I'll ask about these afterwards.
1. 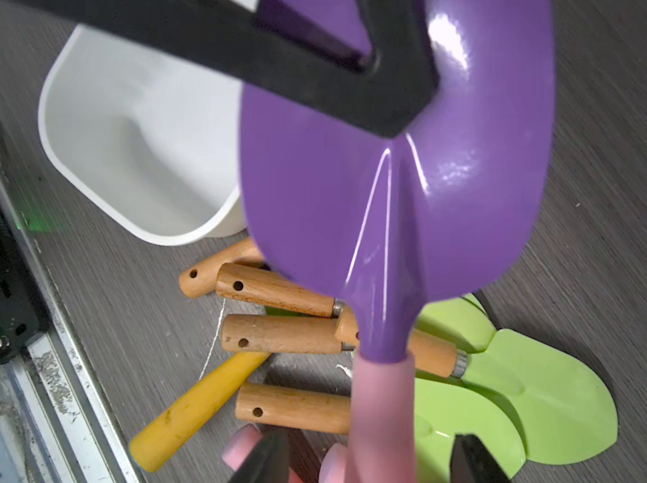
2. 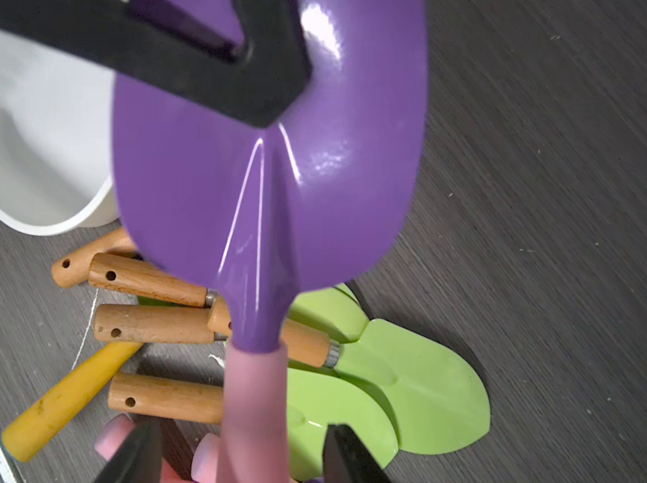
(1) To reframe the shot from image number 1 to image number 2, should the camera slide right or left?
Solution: Right.
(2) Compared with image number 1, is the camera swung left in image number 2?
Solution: No.
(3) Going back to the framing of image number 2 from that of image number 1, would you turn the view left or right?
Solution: Right.
